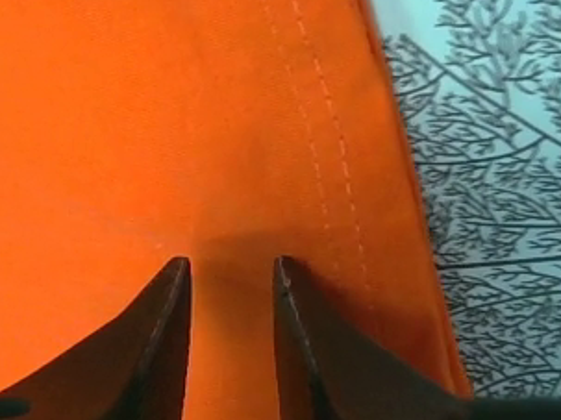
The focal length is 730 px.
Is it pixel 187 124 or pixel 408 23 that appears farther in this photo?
pixel 187 124

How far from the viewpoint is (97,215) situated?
16.7cm

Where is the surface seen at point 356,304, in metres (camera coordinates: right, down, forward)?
(0.015, 0.019, 0.150)

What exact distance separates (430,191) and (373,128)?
0.016m

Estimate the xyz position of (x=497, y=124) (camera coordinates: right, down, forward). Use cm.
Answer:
(3.7, -1.5, 12.7)

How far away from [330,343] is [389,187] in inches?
1.89

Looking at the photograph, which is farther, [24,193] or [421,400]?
[24,193]

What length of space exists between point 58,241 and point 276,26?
79mm

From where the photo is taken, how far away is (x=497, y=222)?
5.26 inches

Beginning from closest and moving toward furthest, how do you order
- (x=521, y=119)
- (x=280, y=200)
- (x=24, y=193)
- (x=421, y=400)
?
(x=421, y=400) → (x=521, y=119) → (x=280, y=200) → (x=24, y=193)

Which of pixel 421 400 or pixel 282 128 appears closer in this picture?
pixel 421 400

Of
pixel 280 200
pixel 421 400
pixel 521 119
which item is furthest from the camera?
pixel 280 200

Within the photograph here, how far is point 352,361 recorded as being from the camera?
0.304 ft

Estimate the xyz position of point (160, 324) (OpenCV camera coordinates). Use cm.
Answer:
(-1.8, 1.7, 10.5)

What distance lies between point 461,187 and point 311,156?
2.9 centimetres

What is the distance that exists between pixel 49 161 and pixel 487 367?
4.13 inches

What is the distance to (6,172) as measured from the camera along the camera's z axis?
0.172 metres

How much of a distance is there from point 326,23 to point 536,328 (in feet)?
0.225

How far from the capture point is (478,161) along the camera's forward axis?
0.131 meters

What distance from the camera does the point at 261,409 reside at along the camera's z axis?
0.171 metres

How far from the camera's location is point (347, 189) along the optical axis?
0.143 m

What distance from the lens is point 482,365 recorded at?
14.6cm

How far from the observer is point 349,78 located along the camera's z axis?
0.134 m
